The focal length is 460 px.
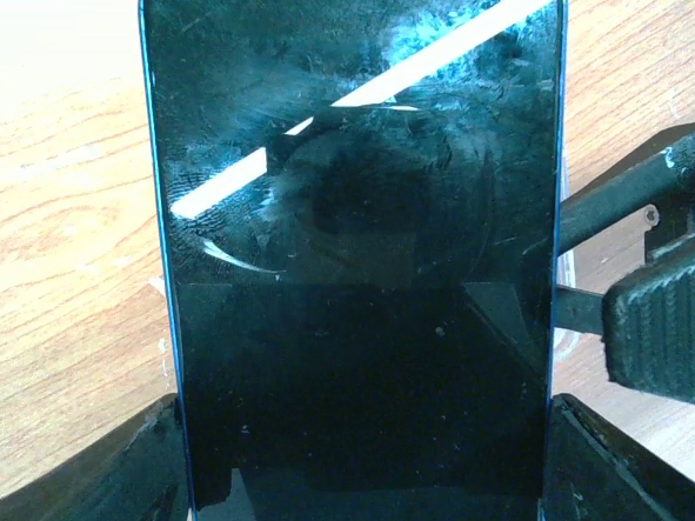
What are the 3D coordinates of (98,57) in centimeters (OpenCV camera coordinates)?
(-8.4, -6.9, 15.5)

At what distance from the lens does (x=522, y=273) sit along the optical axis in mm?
83

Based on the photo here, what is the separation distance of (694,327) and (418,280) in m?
0.042

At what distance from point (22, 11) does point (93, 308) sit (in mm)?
109

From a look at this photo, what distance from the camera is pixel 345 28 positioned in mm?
73

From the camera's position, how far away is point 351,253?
0.081 meters

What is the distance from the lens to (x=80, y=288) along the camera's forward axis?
0.185 m

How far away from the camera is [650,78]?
0.734ft

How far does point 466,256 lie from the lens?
8.2cm

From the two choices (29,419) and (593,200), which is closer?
(593,200)

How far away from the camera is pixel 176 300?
0.084 metres

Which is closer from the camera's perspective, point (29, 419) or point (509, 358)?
point (509, 358)

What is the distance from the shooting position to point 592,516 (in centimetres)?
7.6

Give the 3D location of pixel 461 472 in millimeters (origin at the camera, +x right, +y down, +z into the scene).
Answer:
(22, 41, 90)

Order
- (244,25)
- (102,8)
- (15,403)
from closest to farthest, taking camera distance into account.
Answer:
(244,25) < (102,8) < (15,403)

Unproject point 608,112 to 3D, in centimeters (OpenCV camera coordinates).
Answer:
(13.1, -7.4, 22.4)

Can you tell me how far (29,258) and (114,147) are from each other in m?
0.054

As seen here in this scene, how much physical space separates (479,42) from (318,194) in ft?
0.120

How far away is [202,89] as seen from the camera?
0.076 meters

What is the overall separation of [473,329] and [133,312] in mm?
160

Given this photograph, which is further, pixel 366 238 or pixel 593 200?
pixel 593 200

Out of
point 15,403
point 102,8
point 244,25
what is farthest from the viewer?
point 15,403

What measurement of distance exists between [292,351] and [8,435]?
0.191 m
